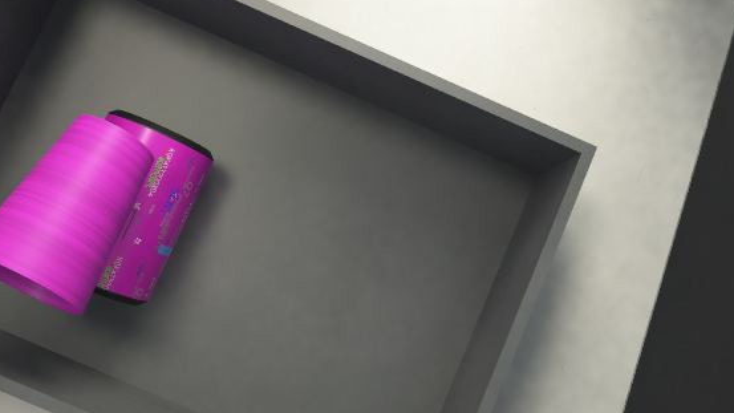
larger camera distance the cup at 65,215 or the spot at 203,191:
the spot at 203,191
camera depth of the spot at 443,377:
61.1 centimeters
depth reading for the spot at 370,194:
62.0 centimeters
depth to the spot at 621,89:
63.7 centimeters
